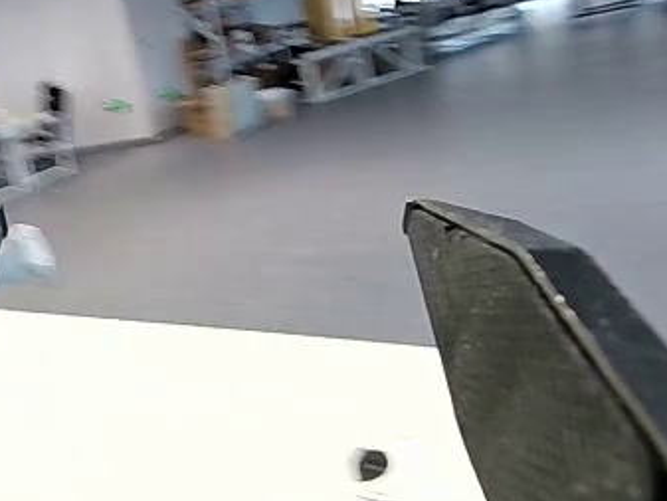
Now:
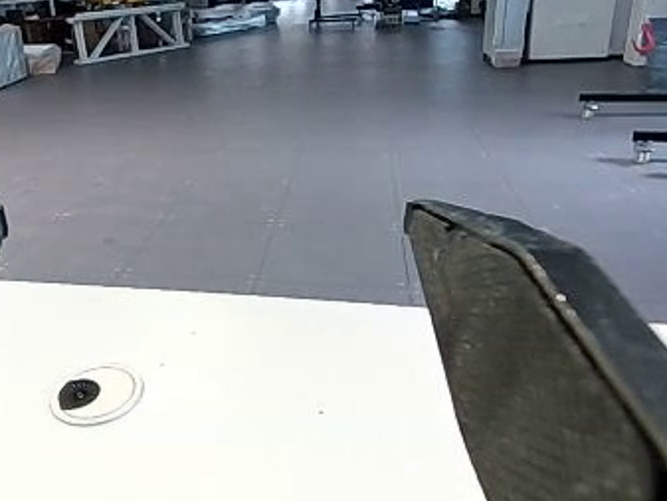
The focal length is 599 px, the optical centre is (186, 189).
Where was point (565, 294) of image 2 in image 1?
on the gripper
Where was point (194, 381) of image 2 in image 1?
hidden
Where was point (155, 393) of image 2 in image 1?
hidden
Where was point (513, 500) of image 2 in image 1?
on the gripper
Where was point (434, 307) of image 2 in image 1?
on the gripper
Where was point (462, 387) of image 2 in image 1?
on the gripper
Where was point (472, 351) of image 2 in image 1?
on the gripper
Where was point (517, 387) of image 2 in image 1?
on the gripper
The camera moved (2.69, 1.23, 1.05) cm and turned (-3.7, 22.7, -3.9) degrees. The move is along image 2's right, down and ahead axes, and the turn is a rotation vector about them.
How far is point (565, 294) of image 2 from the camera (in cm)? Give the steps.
Same point in image 1: it moves with the camera, so can't triangulate
Estimated depth ≈ 6.4 cm
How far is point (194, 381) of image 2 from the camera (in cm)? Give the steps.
Same point in image 1: hidden, so can't triangulate
Estimated depth ≈ 38.9 cm
